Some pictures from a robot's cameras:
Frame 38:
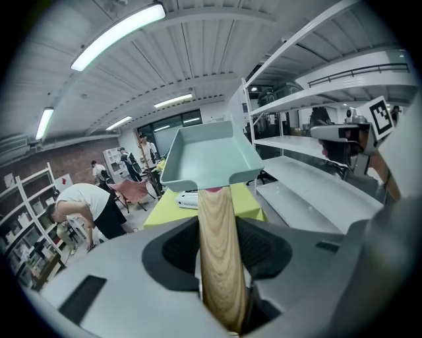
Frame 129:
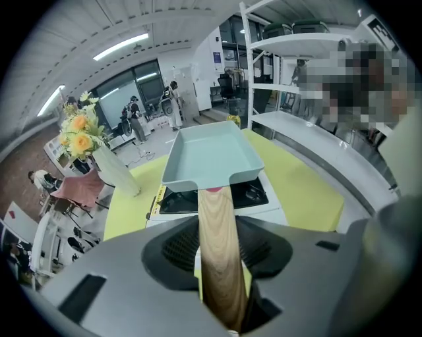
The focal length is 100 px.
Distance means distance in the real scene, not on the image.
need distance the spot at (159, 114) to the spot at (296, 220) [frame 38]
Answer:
Somewhere around 18.7 feet.
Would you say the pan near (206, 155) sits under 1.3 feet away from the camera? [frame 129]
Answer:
yep
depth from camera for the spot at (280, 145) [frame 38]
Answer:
I'd say 3.0 feet.
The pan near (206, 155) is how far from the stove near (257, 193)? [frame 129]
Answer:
roughly 0.4 feet
